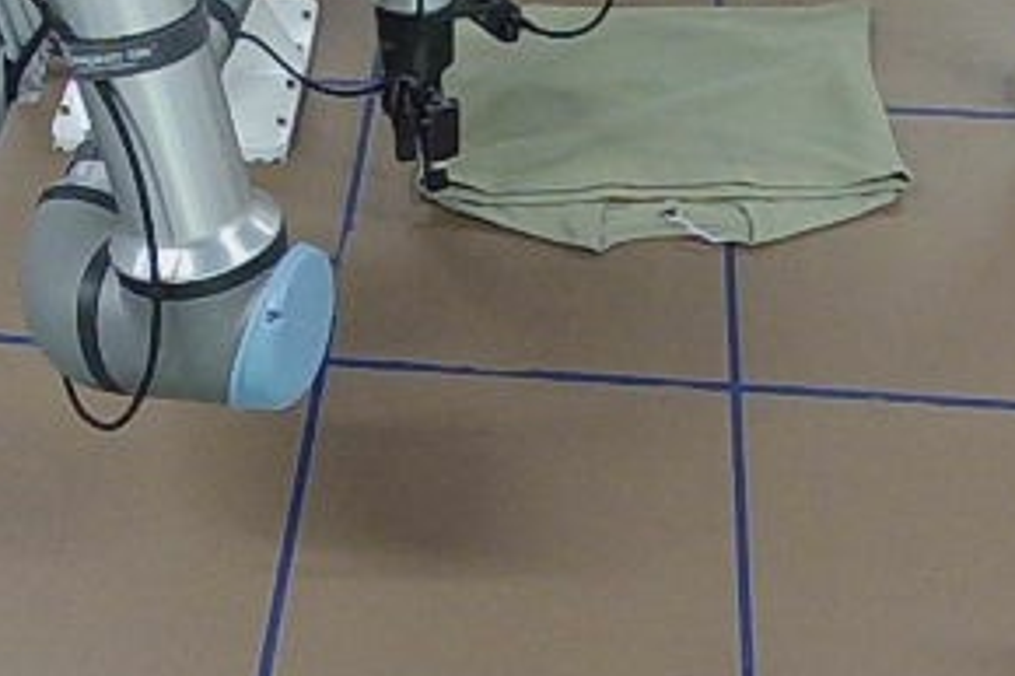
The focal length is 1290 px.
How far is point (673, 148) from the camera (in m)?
1.41
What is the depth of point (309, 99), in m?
1.45
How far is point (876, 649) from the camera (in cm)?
108.3
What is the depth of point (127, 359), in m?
0.88
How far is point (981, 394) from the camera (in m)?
1.24
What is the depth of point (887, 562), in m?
1.13
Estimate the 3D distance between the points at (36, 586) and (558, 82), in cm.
78.3
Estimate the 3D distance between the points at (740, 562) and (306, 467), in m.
0.40
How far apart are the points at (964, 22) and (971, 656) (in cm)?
83.5
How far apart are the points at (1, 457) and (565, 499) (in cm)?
51.8
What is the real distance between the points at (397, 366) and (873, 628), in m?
0.50
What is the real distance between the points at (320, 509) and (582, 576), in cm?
24.1
